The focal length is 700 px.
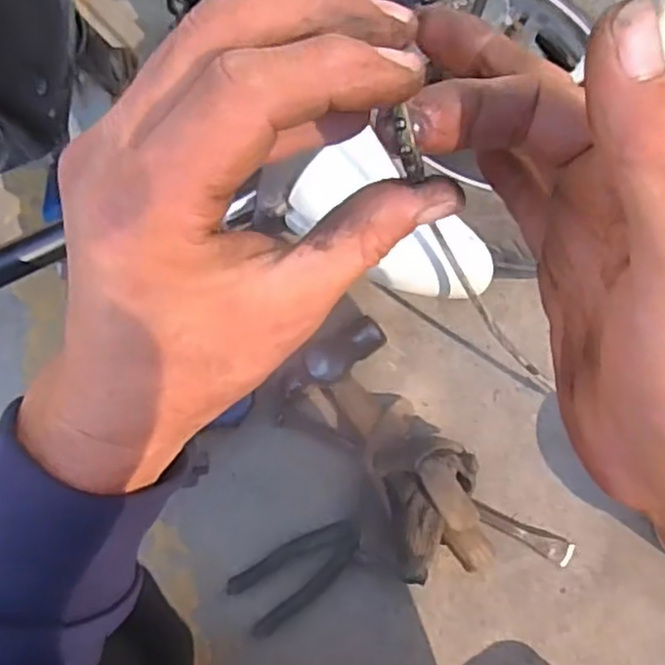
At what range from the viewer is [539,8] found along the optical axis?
65.4 centimetres

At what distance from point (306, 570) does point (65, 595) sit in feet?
1.455

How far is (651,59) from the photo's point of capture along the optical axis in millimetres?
144

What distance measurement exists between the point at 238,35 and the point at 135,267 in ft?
0.198

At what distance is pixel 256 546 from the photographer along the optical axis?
68.2cm

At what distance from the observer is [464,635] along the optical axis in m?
0.649

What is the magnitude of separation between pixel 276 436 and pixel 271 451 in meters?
0.016

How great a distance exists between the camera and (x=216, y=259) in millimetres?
179

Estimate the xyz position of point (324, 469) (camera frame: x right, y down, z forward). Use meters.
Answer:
(-0.005, 0.133, 0.682)

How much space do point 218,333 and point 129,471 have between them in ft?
0.210

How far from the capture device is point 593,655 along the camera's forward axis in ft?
2.103

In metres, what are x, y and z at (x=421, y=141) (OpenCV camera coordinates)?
(0.025, -0.051, 0.186)

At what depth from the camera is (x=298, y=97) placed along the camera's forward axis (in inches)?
6.17

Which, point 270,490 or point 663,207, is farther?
point 270,490

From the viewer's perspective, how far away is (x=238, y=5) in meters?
0.167

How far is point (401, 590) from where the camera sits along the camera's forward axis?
0.653 metres

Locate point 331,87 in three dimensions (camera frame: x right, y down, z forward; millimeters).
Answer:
(0, -56, 158)

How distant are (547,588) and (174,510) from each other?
14.23 inches
